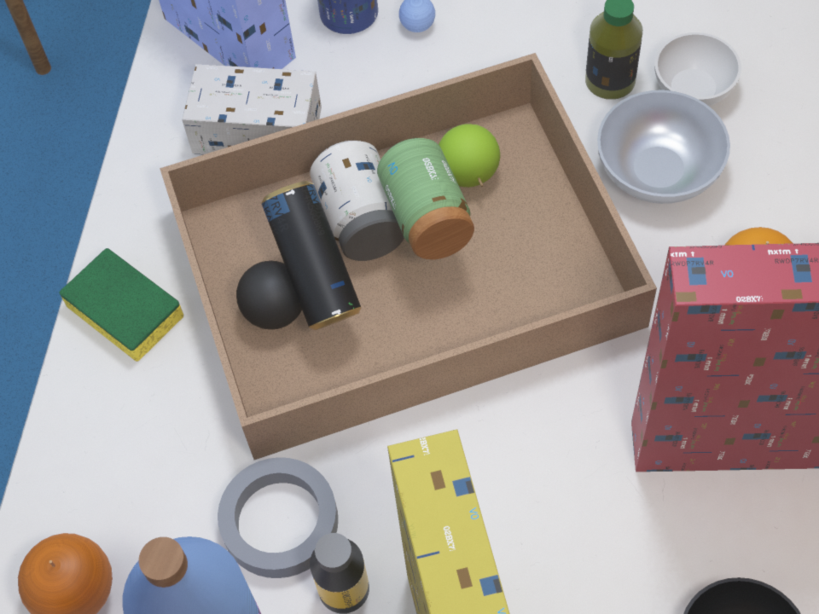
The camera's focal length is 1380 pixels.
Camera-to-ball at pixel 268,296 range? Answer in a sentence.
The estimated depth of the ball at pixel 268,296 from the camera is 1.30 m.

Camera-to-jar at pixel 356,200 range? Answer in a sentence.
The estimated depth of the jar at pixel 356,200 from the camera is 1.34 m.

Camera-to-bowl at pixel 663,146 range? Answer in a sentence.
The estimated depth of the bowl at pixel 663,146 from the camera is 1.44 m.

Camera-to-point at 288,574 range? Answer in a sentence.
The estimated depth of the point at 288,574 from the camera is 1.23 m.

Camera-to-point at 346,513 range? Answer in a sentence.
The estimated depth of the point at 346,513 from the camera is 1.26 m.

